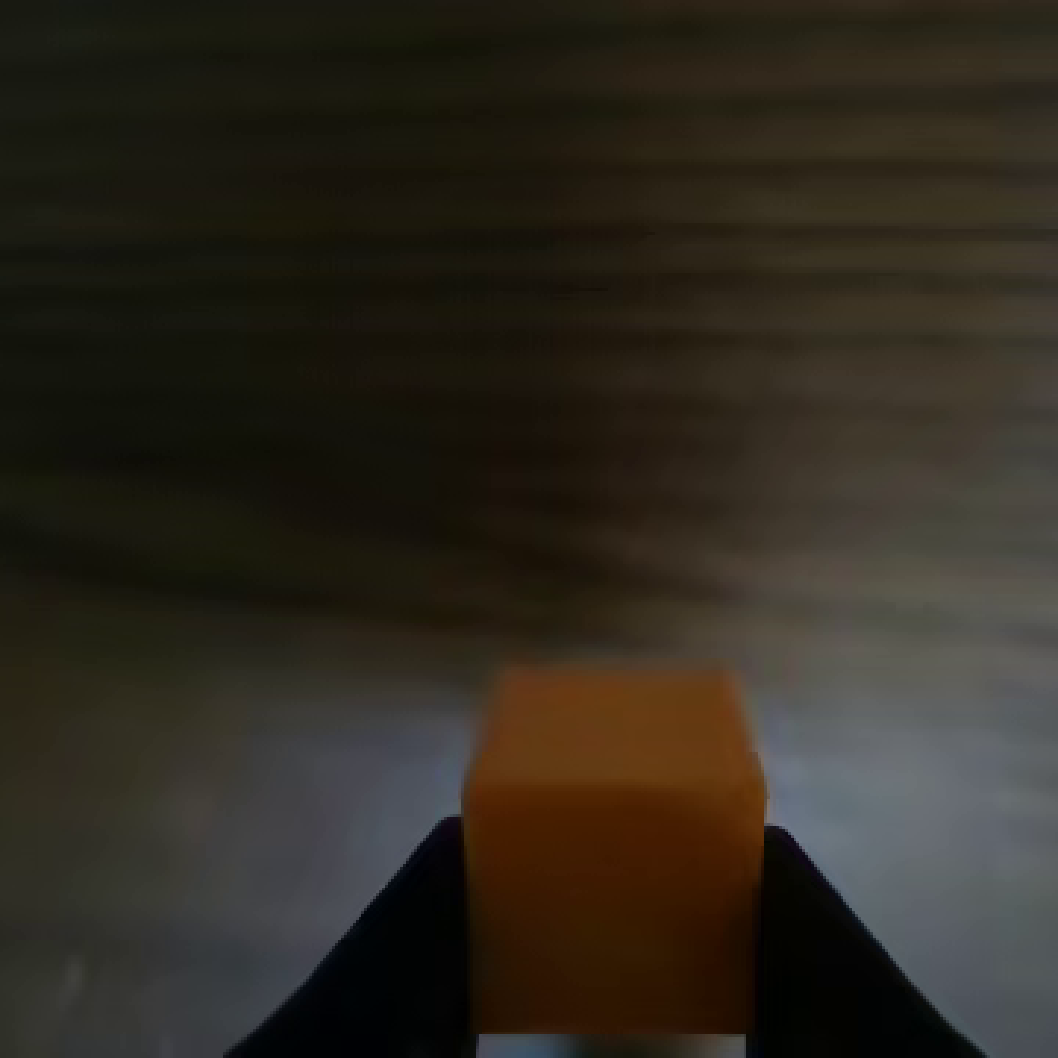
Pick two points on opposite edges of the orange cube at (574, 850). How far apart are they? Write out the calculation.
Real span ≈ 2.5 cm
Edge pixels: (468, 850), (759, 850)
Span in the image = 759 - 468 = 291 px
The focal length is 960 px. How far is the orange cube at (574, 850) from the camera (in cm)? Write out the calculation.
Distance = focal length × real span / span in the image = 960 × 2.5 / 291 = 8.2 cm
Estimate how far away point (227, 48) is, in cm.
12.7
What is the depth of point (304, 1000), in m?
0.064
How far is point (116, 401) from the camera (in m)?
0.138
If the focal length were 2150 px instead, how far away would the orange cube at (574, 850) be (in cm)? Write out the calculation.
Distance = focal length × real span / span in the image = 2150 × 2.5 / 291 = 18.5 cm
